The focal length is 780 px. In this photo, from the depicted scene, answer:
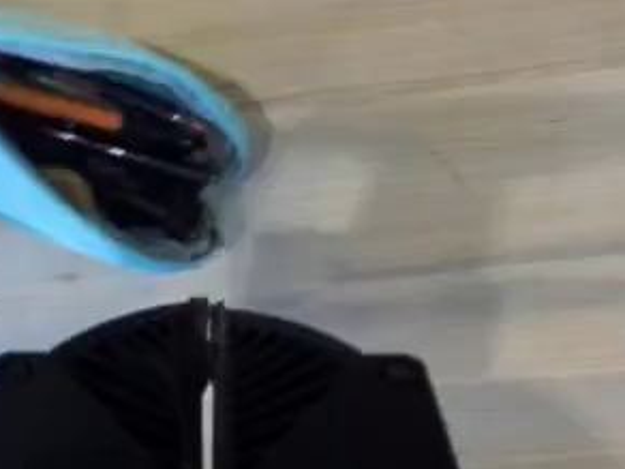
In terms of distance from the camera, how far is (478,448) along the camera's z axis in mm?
409

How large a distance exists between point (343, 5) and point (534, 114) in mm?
107

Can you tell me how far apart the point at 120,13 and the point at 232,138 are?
111 mm

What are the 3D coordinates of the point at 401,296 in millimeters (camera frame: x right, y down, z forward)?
(43, 31, 403)

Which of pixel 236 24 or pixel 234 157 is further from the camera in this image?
pixel 236 24

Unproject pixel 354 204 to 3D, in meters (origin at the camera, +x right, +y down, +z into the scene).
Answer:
(0.020, -0.015, 0.399)

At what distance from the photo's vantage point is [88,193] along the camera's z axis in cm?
36.3

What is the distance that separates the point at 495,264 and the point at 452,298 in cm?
2.7

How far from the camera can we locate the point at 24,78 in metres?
0.349

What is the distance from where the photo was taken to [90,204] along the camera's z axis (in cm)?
36.6

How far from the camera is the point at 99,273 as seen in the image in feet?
1.305

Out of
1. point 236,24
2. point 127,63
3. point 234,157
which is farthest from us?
point 236,24

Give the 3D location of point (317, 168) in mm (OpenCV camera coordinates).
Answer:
(2, -33, 398)

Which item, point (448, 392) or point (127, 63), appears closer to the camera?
point (127, 63)

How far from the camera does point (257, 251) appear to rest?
0.399m

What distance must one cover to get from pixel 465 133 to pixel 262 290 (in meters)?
0.126

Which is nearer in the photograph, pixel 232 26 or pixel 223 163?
pixel 223 163

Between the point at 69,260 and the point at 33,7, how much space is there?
0.131 m

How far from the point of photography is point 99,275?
0.398 metres

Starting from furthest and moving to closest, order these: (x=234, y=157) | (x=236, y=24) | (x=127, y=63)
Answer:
(x=236, y=24)
(x=234, y=157)
(x=127, y=63)

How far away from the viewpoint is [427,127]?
399 mm

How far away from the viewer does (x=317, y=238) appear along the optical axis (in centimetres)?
40.0

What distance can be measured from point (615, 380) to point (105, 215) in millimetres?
263
